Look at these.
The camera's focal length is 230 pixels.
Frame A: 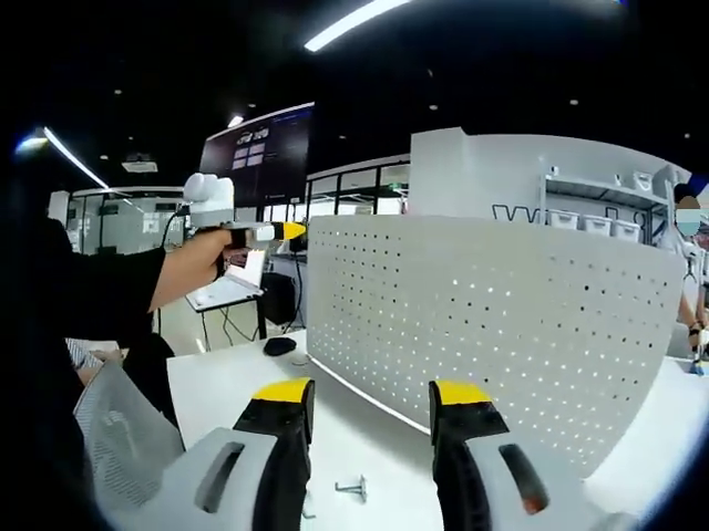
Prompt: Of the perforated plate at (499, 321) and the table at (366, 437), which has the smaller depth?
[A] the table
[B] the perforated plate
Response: B

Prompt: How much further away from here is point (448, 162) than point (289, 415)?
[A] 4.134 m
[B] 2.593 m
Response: B

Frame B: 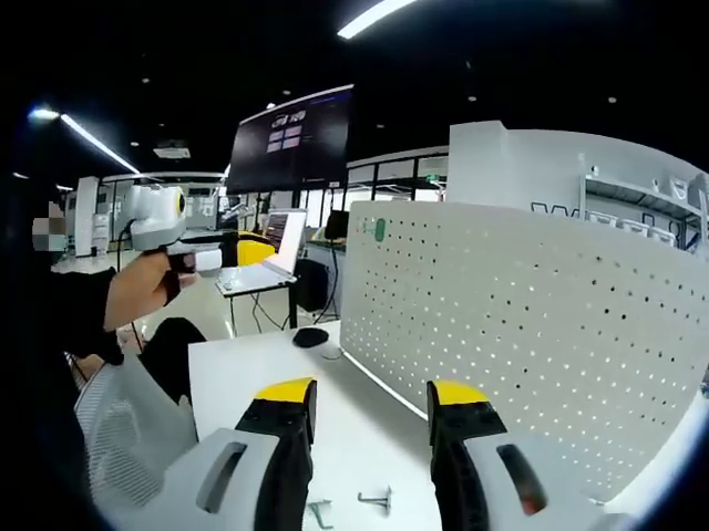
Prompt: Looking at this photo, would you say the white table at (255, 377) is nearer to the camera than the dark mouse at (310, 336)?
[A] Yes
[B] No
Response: A

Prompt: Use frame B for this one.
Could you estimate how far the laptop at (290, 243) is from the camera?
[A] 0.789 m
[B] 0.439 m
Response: A

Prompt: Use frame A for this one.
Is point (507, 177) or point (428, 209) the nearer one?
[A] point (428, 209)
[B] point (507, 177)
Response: B

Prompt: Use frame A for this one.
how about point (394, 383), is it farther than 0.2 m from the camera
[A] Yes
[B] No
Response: A

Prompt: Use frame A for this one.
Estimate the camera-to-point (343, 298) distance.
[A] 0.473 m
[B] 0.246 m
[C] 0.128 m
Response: A

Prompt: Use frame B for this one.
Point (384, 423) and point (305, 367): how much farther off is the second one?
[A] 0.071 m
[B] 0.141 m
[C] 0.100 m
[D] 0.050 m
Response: B

